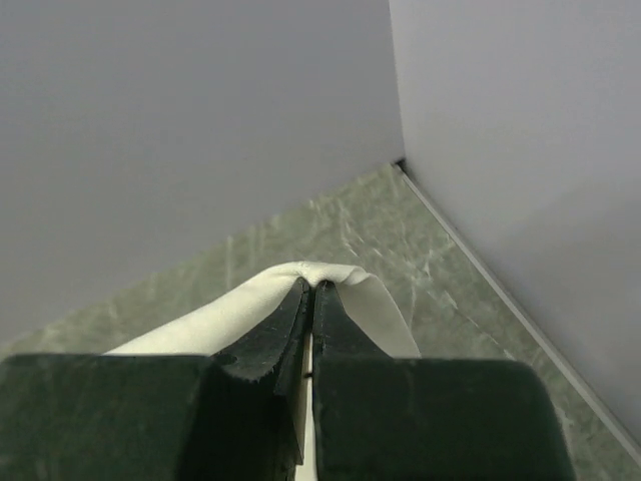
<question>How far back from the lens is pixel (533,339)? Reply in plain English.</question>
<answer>From where the picture was taken, pixel (533,339) is about 49.9 centimeters away.</answer>
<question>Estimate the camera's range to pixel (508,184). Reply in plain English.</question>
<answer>The z-distance from the camera to pixel (508,184) is 46.1 centimeters.</answer>
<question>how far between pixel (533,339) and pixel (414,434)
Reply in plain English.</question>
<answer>Going straight from pixel (533,339) to pixel (414,434) covers 54.6 centimeters.</answer>
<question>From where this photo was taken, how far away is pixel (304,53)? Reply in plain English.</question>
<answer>Seen from the camera, pixel (304,53) lies at a depth of 54.5 centimeters.</answer>
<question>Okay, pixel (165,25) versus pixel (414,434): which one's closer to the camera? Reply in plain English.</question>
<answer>Looking at pixel (165,25) and pixel (414,434), what sits nearer the lens is pixel (414,434).</answer>
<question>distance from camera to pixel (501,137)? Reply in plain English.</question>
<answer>The distance from the camera to pixel (501,137) comes out to 43.5 centimeters.</answer>
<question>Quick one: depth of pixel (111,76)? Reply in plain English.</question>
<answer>The distance from the camera to pixel (111,76) is 47.3 centimeters.</answer>
